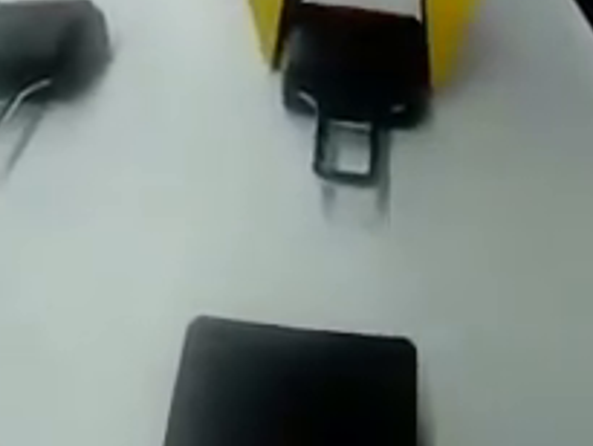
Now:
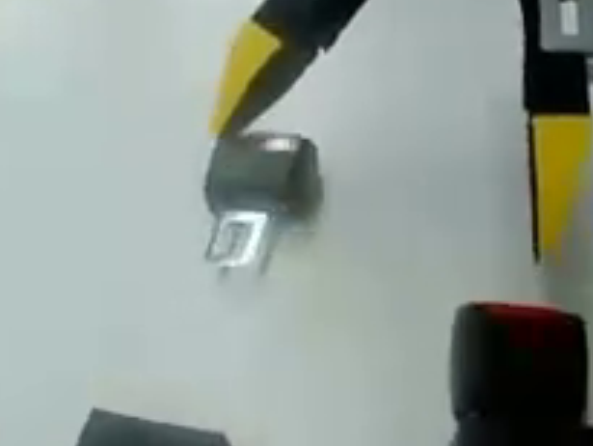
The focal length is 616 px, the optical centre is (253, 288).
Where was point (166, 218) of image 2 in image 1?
out of view
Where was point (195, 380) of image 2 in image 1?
out of view
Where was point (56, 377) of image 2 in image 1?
out of view
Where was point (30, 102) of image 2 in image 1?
out of view
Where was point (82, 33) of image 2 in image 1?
out of view
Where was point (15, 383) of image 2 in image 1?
out of view
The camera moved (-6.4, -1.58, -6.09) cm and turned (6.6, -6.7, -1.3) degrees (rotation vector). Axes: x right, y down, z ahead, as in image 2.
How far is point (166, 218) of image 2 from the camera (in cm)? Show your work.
In image 1: out of view, so can't triangulate
Depth ≈ 30.5 cm
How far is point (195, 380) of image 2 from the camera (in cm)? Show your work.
In image 1: out of view, so can't triangulate
Depth ≈ 23.8 cm
